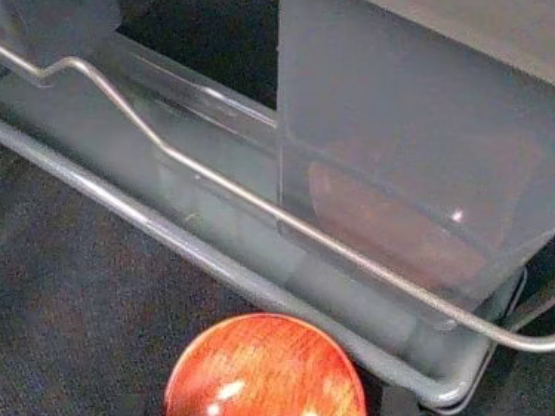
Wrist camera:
Question: Taking depth into account, what's the distance between the point at (302, 122) and the point at (295, 351)?
A: 57mm B: 82mm
Answer: B: 82mm

Question: Taking depth into account, what's the distance between the point at (19, 203) and the point at (477, 122)?
A: 189mm B: 94mm
Answer: A: 189mm

Question: Taking depth into account, what's the distance between the point at (463, 301) and the point at (466, 289)? Report lengths in millimeters.
Answer: 8mm.

Question: Camera distance of the point at (466, 289)?
A: 213mm B: 96mm C: 143mm
Answer: C: 143mm

Question: What's the camera's distance to the point at (463, 301)?
A: 149mm B: 477mm C: 83mm D: 267mm
Answer: A: 149mm

Question: The point at (295, 351) or the point at (477, 122): which one is farther away from the camera?
A: the point at (295, 351) B: the point at (477, 122)
Answer: A: the point at (295, 351)

